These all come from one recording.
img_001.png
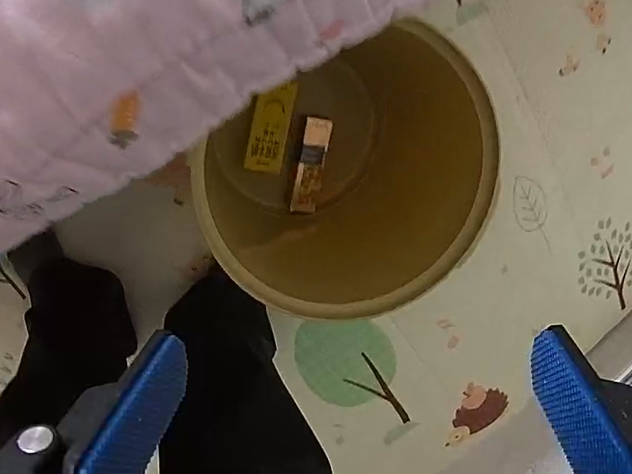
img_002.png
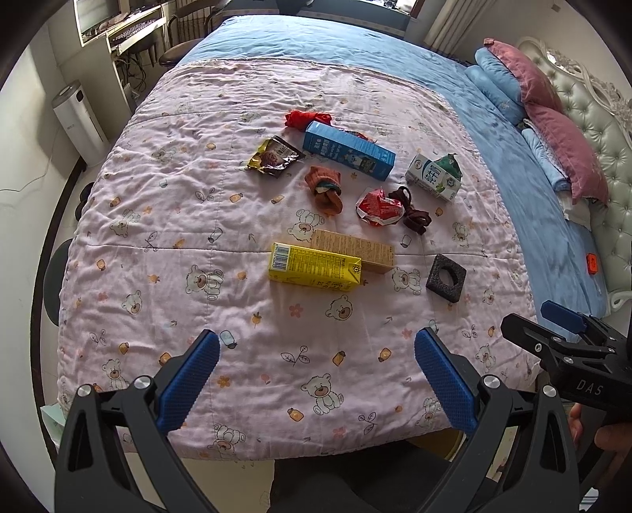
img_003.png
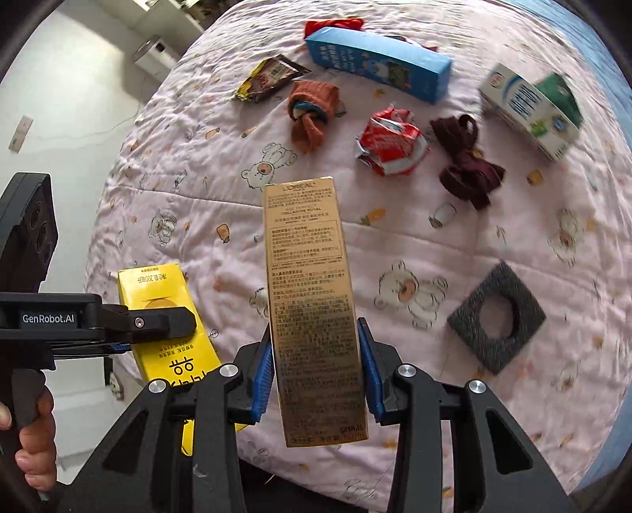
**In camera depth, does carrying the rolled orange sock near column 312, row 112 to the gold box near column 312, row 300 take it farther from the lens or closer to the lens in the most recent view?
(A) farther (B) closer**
(B)

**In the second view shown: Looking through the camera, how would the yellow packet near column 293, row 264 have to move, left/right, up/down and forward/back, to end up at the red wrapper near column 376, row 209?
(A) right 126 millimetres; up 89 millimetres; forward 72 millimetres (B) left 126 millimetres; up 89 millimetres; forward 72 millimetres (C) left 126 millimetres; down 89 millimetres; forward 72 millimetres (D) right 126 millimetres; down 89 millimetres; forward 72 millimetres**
(A)

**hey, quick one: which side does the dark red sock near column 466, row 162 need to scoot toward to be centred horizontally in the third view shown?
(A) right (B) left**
(B)

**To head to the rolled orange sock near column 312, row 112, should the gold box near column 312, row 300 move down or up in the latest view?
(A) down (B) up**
(B)

